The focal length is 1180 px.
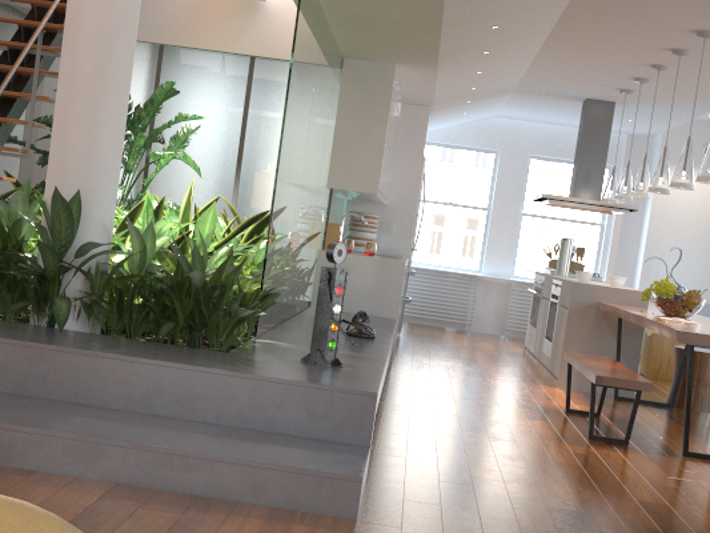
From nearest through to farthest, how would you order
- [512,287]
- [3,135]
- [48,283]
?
[48,283]
[3,135]
[512,287]

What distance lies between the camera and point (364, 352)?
614cm

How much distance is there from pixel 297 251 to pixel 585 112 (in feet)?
15.4

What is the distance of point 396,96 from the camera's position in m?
9.83

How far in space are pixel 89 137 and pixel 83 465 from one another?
70.3 inches

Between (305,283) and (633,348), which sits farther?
(633,348)

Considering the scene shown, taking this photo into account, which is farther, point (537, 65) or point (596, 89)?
point (596, 89)

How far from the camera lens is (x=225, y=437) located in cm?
442

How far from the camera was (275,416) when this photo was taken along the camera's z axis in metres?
4.67

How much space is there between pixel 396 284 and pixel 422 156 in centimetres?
275

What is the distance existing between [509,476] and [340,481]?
1.41 metres

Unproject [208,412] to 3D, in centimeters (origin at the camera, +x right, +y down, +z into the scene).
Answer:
(-58, 58, 468)

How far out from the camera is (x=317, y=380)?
4.76 metres

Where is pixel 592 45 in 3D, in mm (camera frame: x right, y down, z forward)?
(1694, -1572, 8537)

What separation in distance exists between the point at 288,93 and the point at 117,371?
6.45 ft

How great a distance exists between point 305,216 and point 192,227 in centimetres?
131

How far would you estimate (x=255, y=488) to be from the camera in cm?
408

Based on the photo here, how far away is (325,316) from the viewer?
5303 millimetres

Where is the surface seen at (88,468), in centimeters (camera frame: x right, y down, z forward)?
(-93, 71, 411)

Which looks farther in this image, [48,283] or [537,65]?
[537,65]

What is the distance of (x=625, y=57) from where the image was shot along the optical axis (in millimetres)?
8835

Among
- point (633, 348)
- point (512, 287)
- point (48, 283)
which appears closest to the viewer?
point (48, 283)

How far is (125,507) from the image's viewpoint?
380 cm
